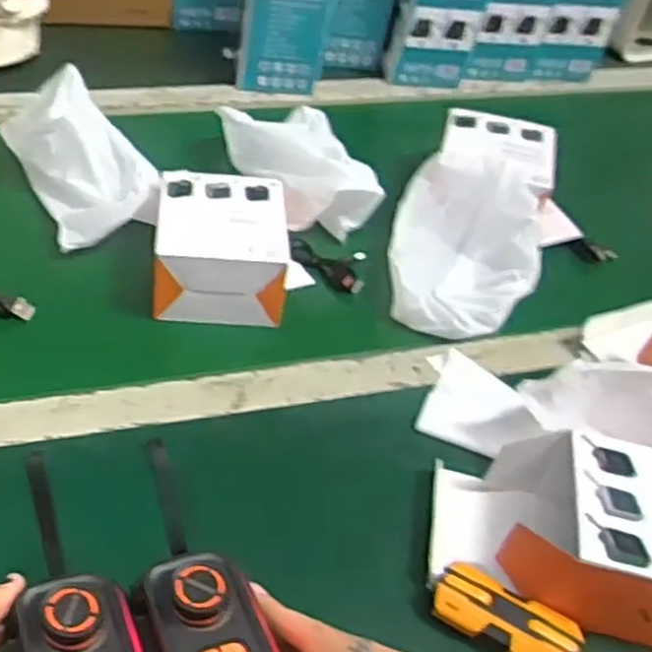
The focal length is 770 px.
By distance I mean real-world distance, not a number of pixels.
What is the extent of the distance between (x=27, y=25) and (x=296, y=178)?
37.3cm

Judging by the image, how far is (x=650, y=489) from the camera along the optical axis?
0.46m

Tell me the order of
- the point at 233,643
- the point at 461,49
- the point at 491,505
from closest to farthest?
1. the point at 233,643
2. the point at 491,505
3. the point at 461,49

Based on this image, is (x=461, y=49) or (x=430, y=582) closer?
(x=430, y=582)

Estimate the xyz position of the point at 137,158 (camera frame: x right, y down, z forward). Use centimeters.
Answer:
(-16.3, -14.0, 66.4)

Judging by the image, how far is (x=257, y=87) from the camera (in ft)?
3.00

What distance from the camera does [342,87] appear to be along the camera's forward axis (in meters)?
0.98

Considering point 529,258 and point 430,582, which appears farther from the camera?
point 529,258

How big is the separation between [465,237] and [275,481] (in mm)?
313

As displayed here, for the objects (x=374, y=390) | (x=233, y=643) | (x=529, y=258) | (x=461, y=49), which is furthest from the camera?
(x=461, y=49)

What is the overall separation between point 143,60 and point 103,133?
361 millimetres

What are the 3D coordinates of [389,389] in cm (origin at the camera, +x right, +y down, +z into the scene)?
(4.4, 4.9, 58.0)

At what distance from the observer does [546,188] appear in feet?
2.36

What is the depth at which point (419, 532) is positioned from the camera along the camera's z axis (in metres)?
0.47

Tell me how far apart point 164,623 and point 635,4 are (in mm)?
1075

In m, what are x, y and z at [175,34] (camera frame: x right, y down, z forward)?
(-0.195, -0.358, 1.013)

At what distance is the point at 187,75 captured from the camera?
1042mm

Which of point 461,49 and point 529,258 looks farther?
point 461,49

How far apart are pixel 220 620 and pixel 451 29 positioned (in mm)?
809

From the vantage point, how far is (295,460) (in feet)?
1.67

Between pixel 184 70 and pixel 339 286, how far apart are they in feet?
1.66

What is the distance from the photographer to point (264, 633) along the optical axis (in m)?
0.31

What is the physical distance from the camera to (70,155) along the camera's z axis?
65.6 cm
